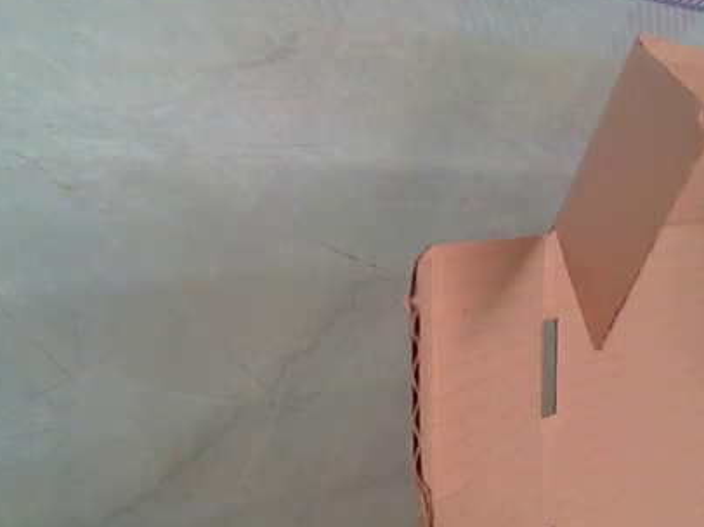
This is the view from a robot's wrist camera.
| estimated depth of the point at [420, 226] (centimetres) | 26.9 |
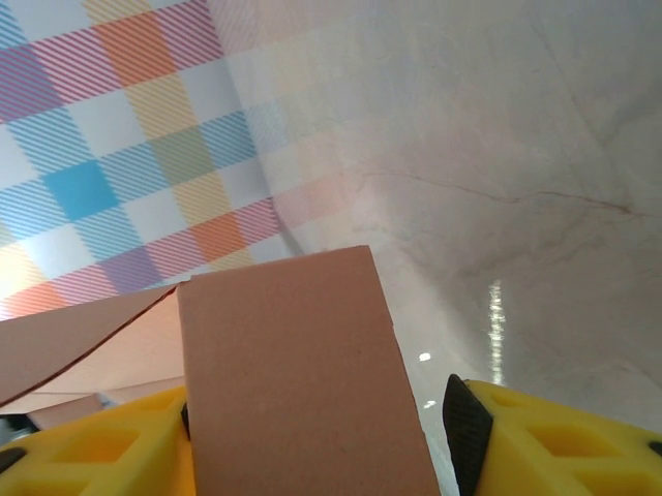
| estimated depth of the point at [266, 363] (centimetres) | 7.6 |
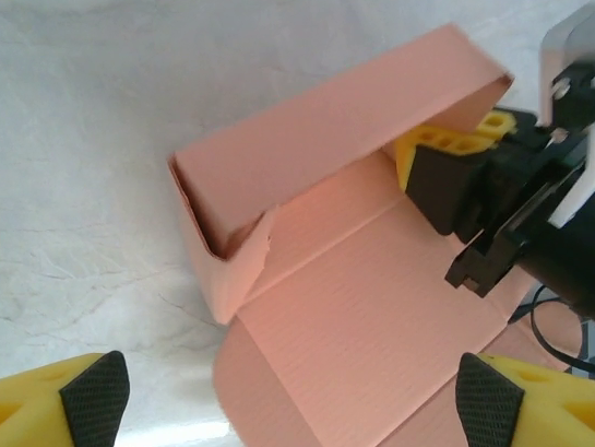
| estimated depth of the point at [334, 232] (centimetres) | 25.9 |
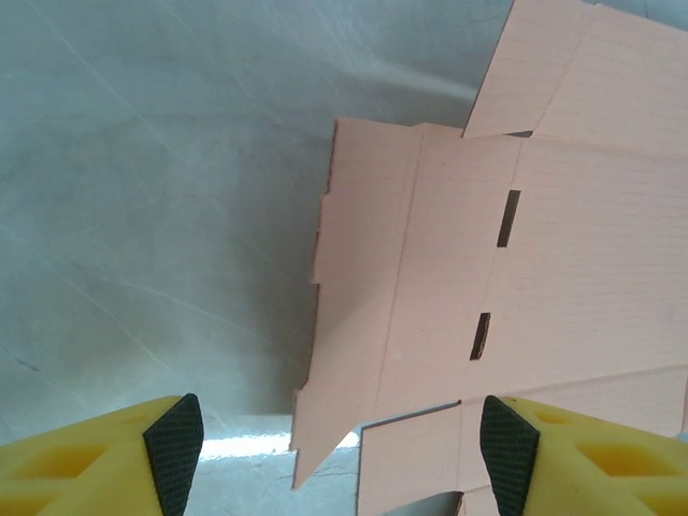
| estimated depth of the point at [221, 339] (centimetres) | 11.8 |
